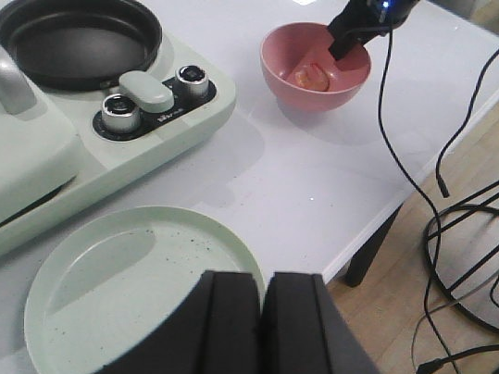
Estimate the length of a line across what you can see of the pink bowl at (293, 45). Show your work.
True size ≈ 12.5 cm
Opposite edges: (263, 41), (356, 93)
Size in the image = sqrt((356 - 263)^2 + (93 - 41)^2) = 107 px
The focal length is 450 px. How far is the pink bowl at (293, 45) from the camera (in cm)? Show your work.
Depth = focal length * true size / size in the image = 450 * 12.5 / 107 = 52.6 cm
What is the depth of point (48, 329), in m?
0.35
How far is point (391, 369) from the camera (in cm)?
135.4
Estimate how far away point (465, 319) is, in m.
1.50
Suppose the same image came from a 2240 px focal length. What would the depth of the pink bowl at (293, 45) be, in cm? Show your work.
Depth = focal length * true size / size in the image = 2240 * 12.5 / 107 = 261.7 cm
